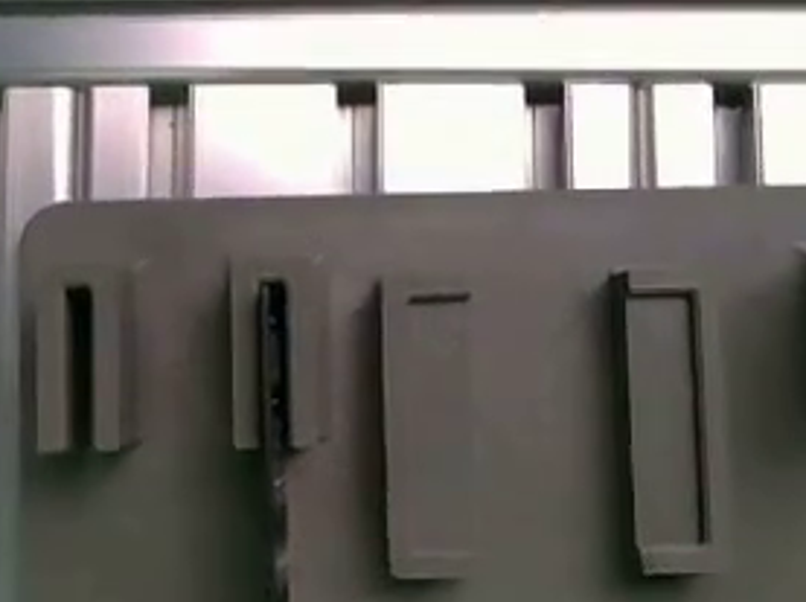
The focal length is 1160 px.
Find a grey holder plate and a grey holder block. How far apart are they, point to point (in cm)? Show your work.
Grey holder plate: at (676, 498), depth ≈ 22.0 cm
Grey holder block: at (670, 373), depth ≈ 22.2 cm
Offset in the image plane ≈ 2.4 cm
Depth offset = 22.2 - 22.0 = 0.2 cm
Straight-line distance = √(offset in the image plane² + depth offset²) = √(2.4² + 0.2²) = 2.4 cm
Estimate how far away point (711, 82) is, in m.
0.243
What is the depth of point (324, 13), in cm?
24.4
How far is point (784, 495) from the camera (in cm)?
22.9
